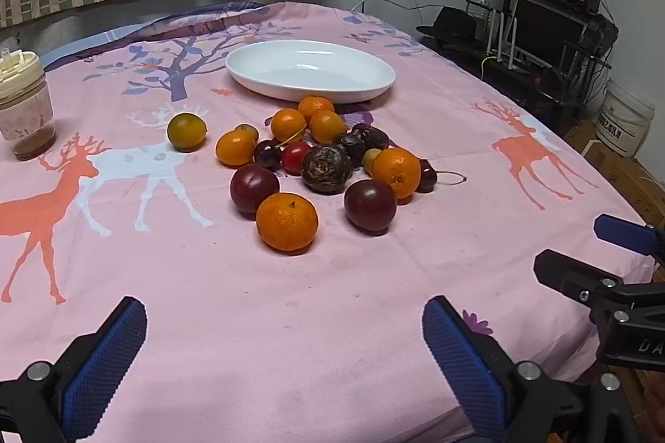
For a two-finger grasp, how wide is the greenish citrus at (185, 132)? 4 centimetres
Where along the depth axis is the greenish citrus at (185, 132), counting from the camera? 33 centimetres
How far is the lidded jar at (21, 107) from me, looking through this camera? 29 centimetres
